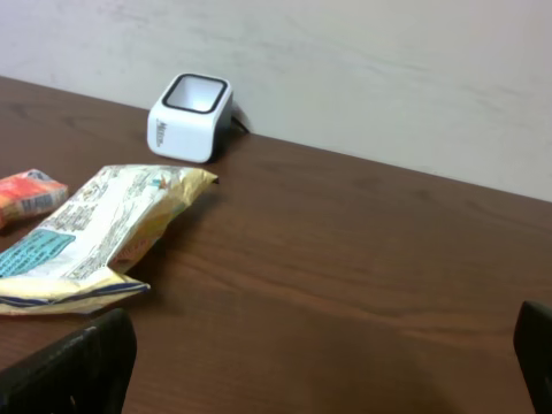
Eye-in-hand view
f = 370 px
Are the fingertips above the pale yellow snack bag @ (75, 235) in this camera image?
No
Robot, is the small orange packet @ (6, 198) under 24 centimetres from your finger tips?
No
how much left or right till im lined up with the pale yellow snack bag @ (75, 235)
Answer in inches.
Left by 7.7 inches
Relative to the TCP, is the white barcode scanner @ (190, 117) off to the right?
No
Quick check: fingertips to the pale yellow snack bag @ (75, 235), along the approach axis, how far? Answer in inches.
7.4 inches
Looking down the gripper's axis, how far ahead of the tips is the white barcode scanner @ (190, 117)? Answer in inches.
16.1 inches
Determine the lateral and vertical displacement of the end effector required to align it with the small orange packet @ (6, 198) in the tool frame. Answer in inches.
Left by 10.7 inches / down by 2.2 inches
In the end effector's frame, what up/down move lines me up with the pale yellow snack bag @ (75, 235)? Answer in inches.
Down by 2.9 inches
